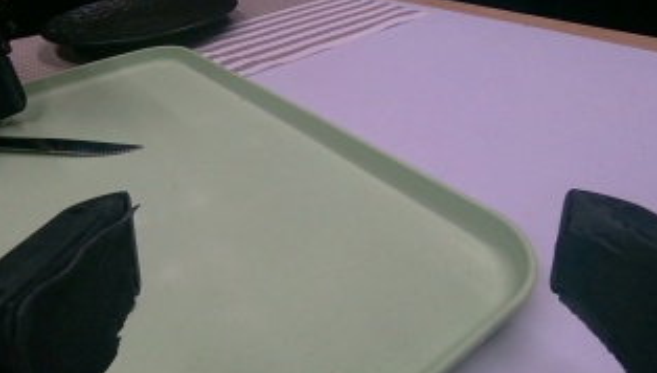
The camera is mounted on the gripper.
Which is closest to the camera between the spot at (180,256) and the spot at (417,346)?
Looks like the spot at (417,346).

Depth order question: does the spot at (201,309) come after the spot at (584,179) going away from the camera?
no

Nearer to camera: the spot at (252,304), or the spot at (333,367)?
The spot at (333,367) is closer.

Distance from the spot at (252,304) to the spot at (333,367)?
About 4.1 cm.

Quick one: depth of the spot at (406,221)?
Around 20.9 cm.

What is the direct line distance between the spot at (201,309) and the spot at (417,346)?
Straight line: 8.1 cm.

